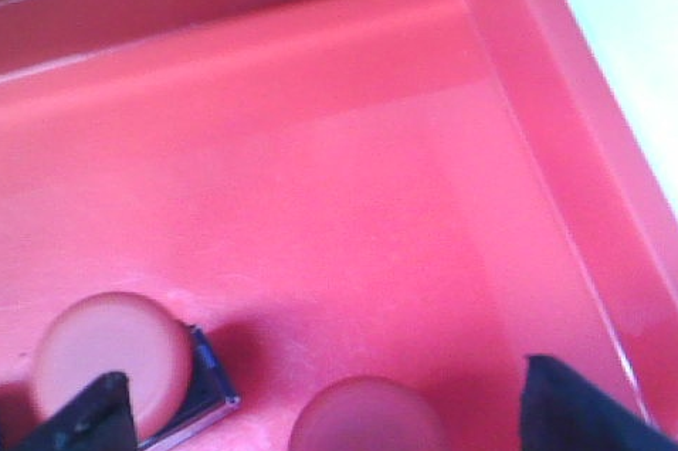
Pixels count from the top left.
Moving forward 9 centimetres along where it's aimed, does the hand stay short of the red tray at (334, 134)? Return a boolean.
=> true
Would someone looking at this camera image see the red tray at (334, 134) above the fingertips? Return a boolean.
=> true
